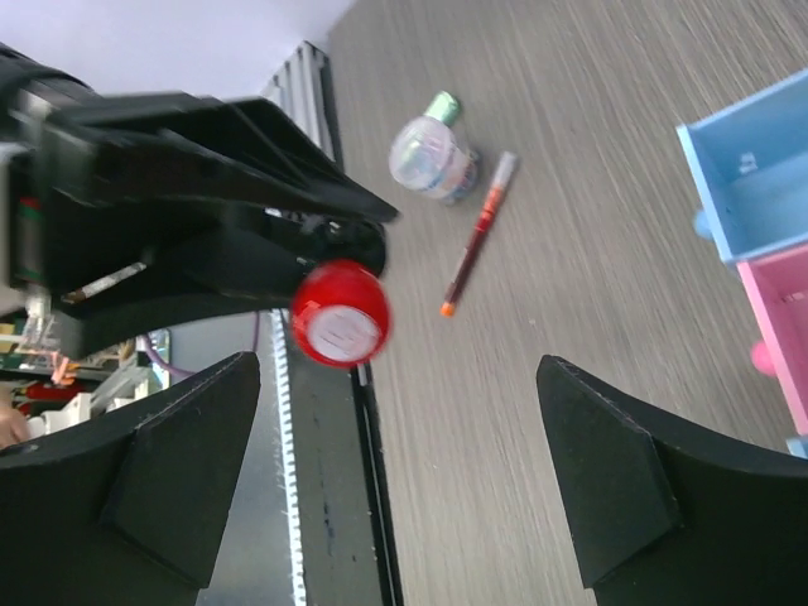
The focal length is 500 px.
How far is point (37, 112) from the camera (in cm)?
13.4
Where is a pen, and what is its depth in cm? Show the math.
Position in the image: (506, 167)
Endpoints: (446, 316), (512, 152)
Apparent size = √((512 − 446)² + (316 − 152)²) = 177 px
Physical size ≈ 14.4 cm
Distance from the camera = focal length × physical size / apparent size = 500 × 14.4 / 177 = 40.7 cm
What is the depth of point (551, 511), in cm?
33.0
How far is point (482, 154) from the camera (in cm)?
42.4
